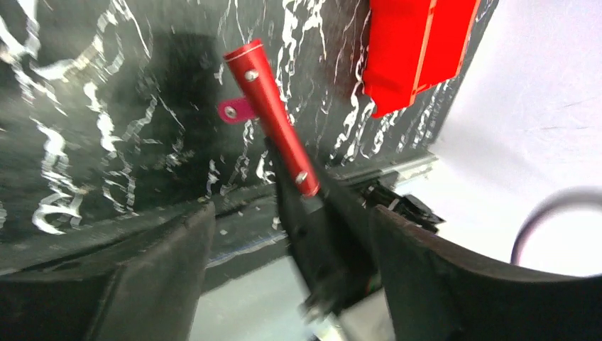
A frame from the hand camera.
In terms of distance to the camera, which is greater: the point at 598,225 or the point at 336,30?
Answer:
the point at 598,225
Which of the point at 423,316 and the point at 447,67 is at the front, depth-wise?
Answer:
the point at 423,316
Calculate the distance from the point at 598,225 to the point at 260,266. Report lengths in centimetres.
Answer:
about 63.2 centimeters
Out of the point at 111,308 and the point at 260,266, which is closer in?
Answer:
the point at 111,308
